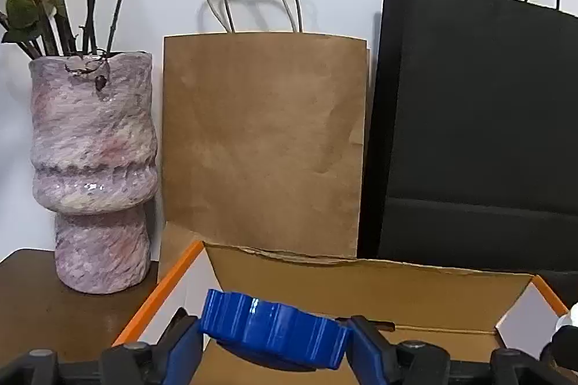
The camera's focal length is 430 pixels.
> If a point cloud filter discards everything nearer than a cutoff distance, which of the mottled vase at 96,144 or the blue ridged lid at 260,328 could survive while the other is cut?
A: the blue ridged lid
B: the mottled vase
B: the mottled vase
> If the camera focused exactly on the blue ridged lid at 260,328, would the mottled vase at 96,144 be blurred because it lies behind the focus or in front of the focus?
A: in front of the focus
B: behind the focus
B: behind the focus
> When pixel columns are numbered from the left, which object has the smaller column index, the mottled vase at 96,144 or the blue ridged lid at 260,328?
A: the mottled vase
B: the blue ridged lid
A: the mottled vase
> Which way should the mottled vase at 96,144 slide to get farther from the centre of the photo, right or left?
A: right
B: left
B: left
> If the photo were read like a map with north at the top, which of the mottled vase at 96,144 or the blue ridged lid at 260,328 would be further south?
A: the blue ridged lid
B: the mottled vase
A: the blue ridged lid
